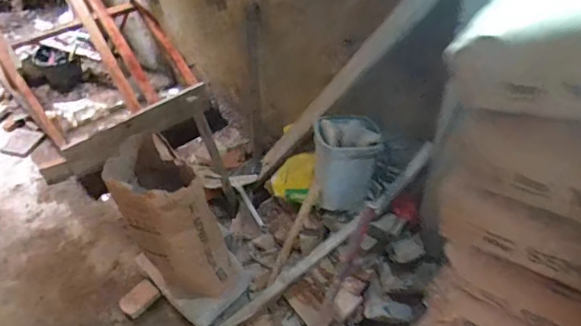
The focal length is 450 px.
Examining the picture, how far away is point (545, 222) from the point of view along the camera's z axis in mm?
595

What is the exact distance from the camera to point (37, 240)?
183.3 centimetres

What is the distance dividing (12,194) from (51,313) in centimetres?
70.2

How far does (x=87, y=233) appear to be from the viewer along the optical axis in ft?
6.00

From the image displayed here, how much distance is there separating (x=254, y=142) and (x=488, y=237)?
1.48 metres

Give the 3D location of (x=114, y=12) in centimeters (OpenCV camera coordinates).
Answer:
(-91.7, -78.6, 233.8)

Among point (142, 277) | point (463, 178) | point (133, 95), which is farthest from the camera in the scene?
point (133, 95)

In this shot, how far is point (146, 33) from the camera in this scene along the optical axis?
8.260 feet

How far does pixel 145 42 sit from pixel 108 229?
1199mm

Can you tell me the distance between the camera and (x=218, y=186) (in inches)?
70.13

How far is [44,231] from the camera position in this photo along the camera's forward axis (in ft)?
6.10

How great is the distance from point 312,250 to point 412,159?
1.493ft

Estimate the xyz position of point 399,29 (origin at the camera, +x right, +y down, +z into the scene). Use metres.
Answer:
(0.280, -0.343, 1.154)

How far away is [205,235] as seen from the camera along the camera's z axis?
136.1 centimetres

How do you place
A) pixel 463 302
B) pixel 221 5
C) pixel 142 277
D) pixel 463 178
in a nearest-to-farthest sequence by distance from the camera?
1. pixel 463 178
2. pixel 463 302
3. pixel 142 277
4. pixel 221 5

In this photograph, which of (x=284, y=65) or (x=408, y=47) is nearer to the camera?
(x=408, y=47)

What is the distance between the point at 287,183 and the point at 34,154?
4.554 ft

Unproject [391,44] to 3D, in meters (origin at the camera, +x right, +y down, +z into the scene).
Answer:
(0.271, -0.317, 1.197)

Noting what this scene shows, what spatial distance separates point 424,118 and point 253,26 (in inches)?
34.41

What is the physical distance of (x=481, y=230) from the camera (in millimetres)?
685

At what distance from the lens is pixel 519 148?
56.0 centimetres

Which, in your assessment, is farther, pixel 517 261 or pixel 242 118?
pixel 242 118

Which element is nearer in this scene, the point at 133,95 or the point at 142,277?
the point at 142,277
